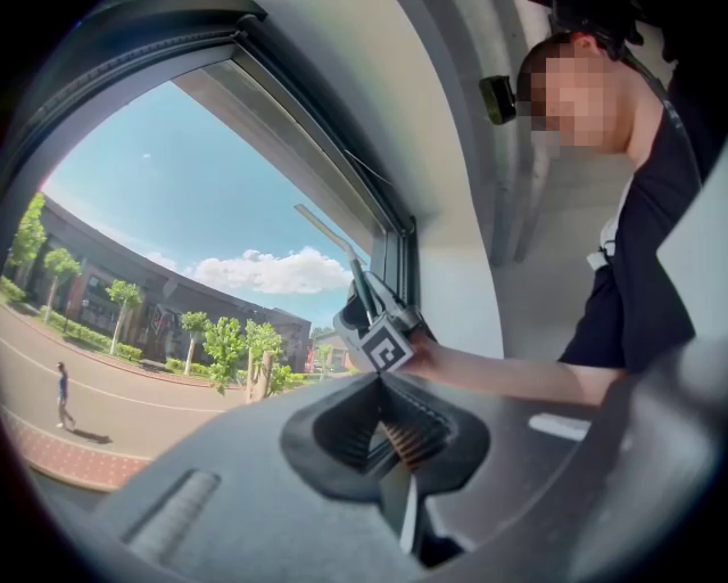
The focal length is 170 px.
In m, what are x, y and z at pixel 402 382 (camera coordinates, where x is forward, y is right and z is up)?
(0.091, 0.019, -0.053)

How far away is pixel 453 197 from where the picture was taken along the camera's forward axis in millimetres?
581

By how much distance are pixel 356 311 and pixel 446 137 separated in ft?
1.794

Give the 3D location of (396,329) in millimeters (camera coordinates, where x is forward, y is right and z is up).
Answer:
(200, 33, -48)

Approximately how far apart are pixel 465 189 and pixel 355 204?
16.26 inches

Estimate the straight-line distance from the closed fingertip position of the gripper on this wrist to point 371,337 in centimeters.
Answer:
9.7

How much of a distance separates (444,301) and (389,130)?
1.782ft

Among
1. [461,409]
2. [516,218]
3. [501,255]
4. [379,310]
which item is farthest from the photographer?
[501,255]

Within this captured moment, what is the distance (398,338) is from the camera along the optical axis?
0.192 meters

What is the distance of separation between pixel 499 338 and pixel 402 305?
14.23 inches

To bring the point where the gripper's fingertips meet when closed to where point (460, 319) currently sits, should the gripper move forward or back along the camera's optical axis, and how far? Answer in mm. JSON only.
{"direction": "forward", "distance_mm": 373}

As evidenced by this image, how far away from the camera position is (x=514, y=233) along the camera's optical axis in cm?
94.4

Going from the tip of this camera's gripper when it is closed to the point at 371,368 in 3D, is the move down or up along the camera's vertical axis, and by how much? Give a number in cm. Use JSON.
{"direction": "down", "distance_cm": 4.4}

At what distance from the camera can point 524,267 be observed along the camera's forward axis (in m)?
1.206

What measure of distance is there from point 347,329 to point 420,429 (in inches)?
7.03

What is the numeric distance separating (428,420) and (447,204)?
29.10 inches

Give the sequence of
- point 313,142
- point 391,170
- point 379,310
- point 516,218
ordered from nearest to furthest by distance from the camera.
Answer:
point 379,310
point 313,142
point 391,170
point 516,218

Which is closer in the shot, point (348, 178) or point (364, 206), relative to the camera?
point (348, 178)

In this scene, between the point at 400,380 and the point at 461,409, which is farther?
the point at 400,380

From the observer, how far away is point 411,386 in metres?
0.084

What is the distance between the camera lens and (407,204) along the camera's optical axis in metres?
0.645

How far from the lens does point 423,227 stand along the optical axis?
2.199ft

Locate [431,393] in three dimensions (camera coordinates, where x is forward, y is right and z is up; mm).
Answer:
(75, 31, -52)

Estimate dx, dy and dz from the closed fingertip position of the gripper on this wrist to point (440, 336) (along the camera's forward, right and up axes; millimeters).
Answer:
(383, 211, -92)

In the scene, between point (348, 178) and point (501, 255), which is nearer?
point (348, 178)

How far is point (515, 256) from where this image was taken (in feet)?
3.834

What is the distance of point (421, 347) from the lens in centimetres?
22.5
